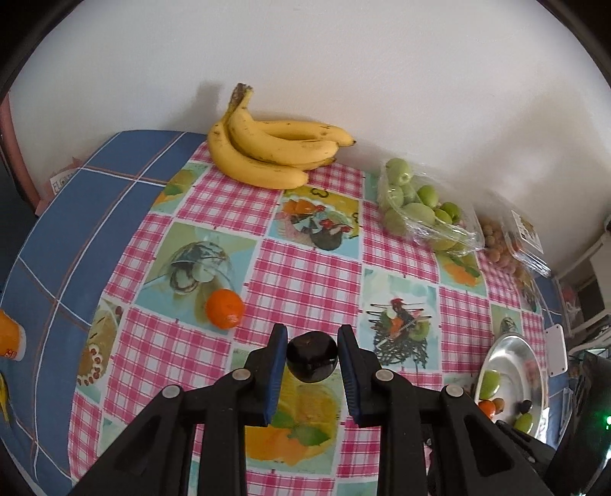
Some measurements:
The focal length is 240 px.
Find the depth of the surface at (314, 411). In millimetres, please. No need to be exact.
199 millimeters

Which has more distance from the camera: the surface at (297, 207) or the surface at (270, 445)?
the surface at (297, 207)

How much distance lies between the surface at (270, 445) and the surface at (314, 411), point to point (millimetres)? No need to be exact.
55 millimeters

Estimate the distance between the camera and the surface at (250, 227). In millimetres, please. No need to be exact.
283 millimeters

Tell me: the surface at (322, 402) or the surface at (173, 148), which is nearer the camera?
the surface at (322, 402)

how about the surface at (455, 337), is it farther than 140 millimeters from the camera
yes

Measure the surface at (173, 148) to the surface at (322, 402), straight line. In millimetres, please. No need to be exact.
464 millimeters

